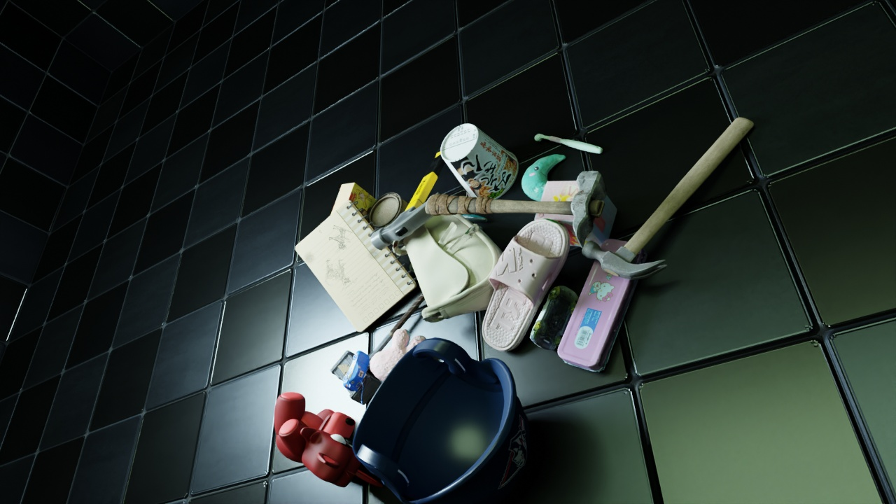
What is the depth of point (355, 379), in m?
1.14
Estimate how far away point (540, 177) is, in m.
1.18
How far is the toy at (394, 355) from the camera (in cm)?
116.2
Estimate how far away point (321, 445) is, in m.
1.06
